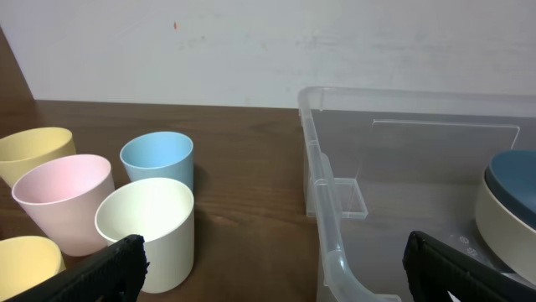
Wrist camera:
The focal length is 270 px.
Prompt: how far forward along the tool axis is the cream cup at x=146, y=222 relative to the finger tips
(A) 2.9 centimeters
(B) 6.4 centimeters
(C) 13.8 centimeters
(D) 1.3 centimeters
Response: (C)

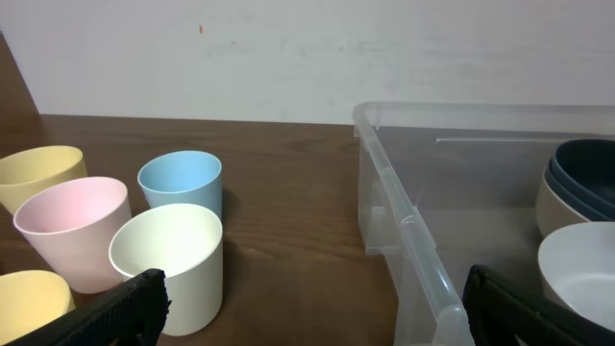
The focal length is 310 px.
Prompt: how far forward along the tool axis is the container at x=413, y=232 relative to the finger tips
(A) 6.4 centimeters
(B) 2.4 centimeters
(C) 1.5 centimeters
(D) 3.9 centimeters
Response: (A)

